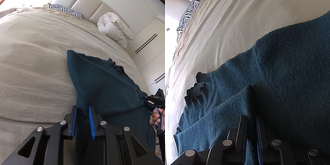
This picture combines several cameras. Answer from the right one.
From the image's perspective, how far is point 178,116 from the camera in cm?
40.7

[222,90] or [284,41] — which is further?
[222,90]

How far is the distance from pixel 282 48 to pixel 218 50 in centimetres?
18.0

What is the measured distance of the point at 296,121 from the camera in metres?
0.092

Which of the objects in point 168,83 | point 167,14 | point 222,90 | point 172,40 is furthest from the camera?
point 172,40

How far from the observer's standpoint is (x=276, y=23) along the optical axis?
152 mm

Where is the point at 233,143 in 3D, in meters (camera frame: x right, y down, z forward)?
(-0.009, 0.041, 0.073)

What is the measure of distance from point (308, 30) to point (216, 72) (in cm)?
16.0

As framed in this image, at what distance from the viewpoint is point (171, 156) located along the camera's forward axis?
0.447m

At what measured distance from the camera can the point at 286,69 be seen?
110 millimetres

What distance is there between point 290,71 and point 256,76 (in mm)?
43

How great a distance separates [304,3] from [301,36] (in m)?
0.066

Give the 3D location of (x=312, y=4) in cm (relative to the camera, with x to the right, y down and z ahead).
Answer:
(8.1, -9.9, 11.3)

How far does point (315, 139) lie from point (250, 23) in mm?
196

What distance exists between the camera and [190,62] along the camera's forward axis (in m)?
0.425

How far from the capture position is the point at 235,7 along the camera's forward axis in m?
0.265

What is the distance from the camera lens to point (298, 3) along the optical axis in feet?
0.422

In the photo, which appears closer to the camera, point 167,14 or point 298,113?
point 298,113

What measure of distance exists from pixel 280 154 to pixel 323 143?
39 mm

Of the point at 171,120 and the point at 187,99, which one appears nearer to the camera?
the point at 187,99

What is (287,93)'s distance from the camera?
4.10 inches

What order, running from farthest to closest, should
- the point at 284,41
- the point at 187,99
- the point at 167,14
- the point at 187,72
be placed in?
the point at 167,14
the point at 187,72
the point at 187,99
the point at 284,41

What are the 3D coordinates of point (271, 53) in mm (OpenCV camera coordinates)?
(25, -32, 126)
